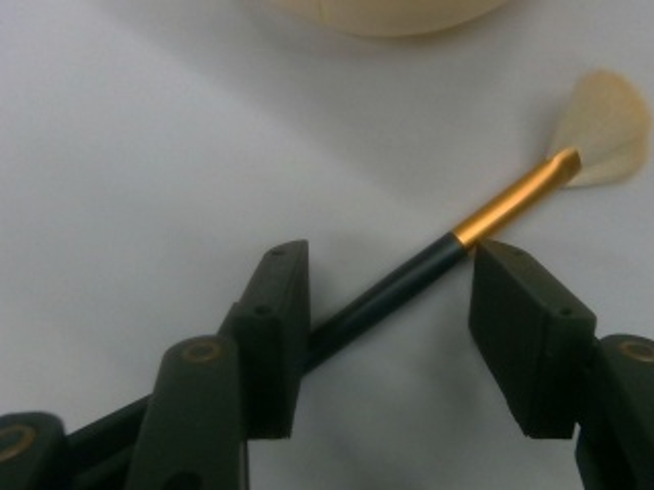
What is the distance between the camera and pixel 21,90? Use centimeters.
It's 12.6 centimetres away.
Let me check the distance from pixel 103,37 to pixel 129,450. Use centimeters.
They're about 11.0 centimetres apart.
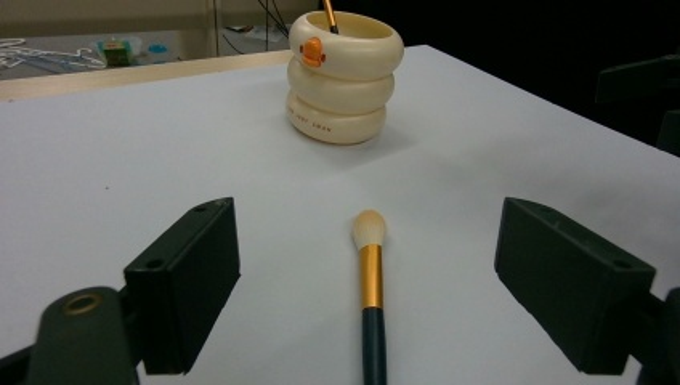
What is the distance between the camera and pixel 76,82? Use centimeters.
It's 39.1 centimetres away.
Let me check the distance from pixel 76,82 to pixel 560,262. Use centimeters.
They're about 49.0 centimetres apart.
